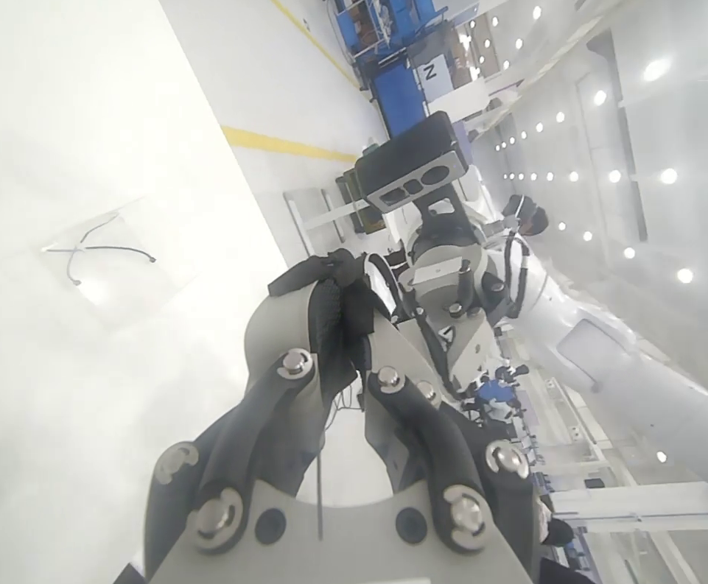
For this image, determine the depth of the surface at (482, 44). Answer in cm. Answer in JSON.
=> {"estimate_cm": 566.9}
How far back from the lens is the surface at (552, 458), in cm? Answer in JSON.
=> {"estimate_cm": 506.8}
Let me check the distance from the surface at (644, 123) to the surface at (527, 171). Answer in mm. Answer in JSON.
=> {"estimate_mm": 1948}
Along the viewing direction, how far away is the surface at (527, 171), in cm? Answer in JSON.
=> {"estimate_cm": 613.4}
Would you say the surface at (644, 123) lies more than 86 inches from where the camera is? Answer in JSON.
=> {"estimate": true}
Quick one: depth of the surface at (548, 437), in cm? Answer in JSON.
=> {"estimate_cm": 529.2}
